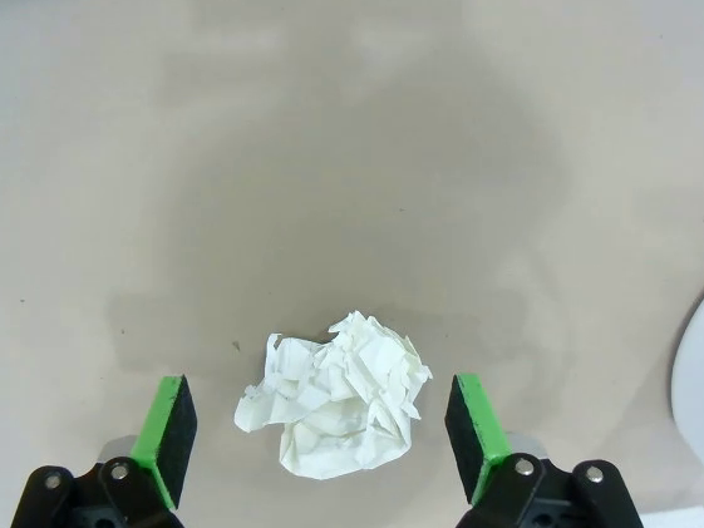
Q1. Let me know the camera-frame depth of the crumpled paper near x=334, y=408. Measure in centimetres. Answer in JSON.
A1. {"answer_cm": 13.7}

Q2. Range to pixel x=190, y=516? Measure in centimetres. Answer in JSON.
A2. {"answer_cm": 19.8}

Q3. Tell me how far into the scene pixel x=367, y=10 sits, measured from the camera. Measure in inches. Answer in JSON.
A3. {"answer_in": 4.4}

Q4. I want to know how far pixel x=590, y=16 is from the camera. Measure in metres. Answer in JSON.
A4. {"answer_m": 0.115}

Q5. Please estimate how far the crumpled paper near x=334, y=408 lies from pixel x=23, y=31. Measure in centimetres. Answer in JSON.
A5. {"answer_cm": 15.7}

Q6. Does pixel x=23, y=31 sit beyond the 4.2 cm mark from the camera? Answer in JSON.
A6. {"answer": true}

